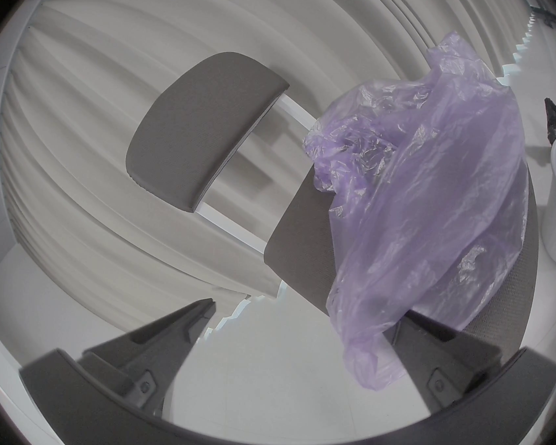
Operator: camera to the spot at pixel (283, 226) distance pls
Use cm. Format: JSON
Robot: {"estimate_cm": 32.7}
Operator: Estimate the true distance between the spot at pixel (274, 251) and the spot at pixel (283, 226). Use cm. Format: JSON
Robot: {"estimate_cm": 5.2}
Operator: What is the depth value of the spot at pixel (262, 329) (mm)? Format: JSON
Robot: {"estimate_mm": 847}
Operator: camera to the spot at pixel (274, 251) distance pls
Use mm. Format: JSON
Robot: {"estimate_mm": 307}
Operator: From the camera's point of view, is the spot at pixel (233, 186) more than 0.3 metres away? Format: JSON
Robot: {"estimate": true}
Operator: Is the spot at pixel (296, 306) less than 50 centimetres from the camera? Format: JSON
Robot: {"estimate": false}
